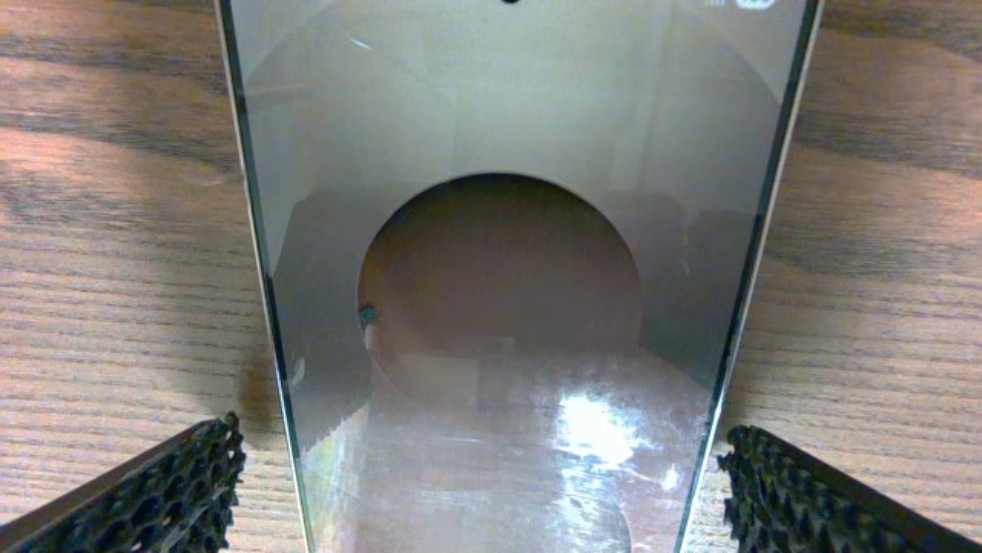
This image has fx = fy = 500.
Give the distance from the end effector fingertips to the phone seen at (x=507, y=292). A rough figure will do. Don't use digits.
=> three centimetres
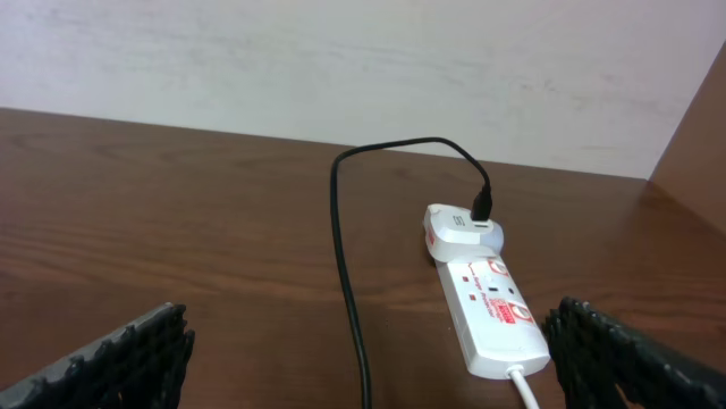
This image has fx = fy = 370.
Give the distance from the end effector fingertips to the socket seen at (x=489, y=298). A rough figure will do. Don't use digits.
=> twenty-four centimetres
